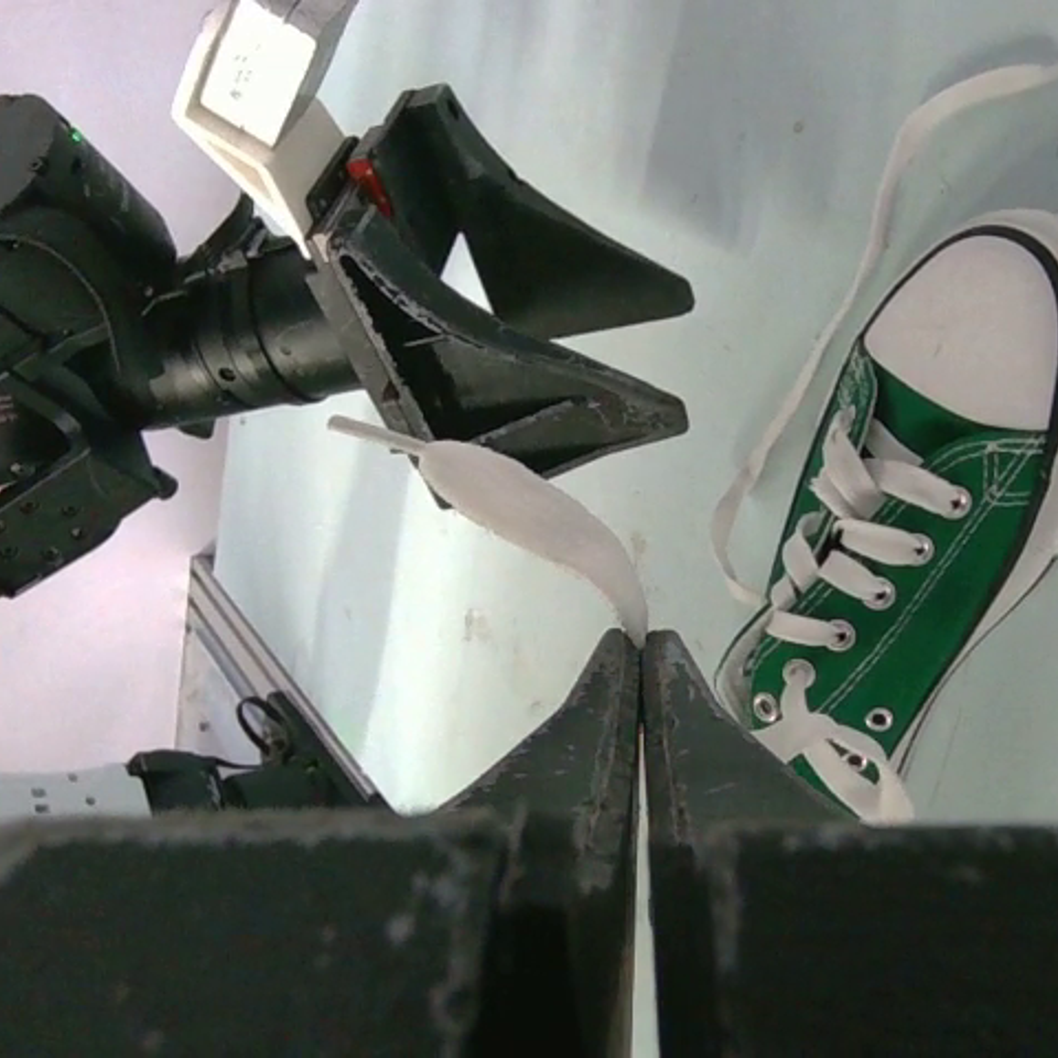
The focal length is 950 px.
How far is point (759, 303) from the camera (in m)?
0.377
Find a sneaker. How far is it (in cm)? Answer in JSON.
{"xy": [970, 428], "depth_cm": 26.9}
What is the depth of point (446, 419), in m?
0.302
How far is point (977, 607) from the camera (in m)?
0.284
